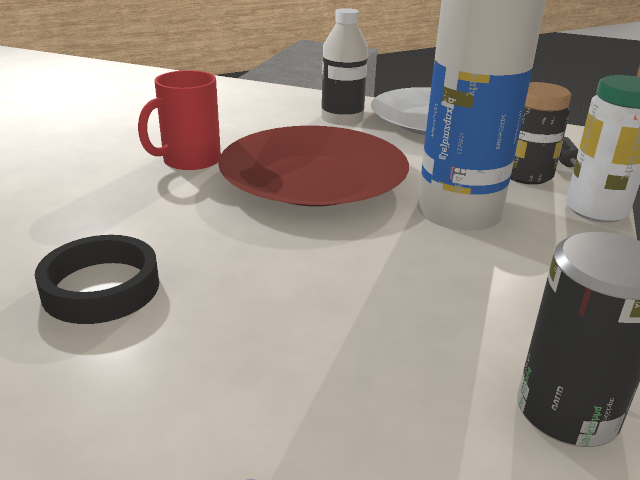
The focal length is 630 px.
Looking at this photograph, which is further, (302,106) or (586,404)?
(302,106)

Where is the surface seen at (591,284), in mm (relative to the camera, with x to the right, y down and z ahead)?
(146, 24, 337)

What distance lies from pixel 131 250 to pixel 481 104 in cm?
33.1

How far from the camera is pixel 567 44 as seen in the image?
14.128ft

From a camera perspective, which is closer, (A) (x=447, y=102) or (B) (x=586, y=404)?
(B) (x=586, y=404)

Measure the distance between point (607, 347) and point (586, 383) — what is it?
0.029 m

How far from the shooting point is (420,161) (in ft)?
2.493

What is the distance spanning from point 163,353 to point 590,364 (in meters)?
0.286

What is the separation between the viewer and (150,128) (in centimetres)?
83.0

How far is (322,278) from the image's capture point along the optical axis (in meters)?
0.544

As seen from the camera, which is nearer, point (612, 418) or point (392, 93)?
point (612, 418)

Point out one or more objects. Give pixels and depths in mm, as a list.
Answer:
- plate (313, 165): 733 mm
- jar (541, 133): 675 mm

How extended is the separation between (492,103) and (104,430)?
15.99 inches

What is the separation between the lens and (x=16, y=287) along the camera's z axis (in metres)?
0.522

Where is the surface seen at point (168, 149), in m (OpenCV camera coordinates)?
(-0.172, -0.103, 0.711)

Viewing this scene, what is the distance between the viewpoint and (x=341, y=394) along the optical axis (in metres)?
0.427

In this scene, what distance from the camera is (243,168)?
0.703 metres

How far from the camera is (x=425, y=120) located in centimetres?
86.9
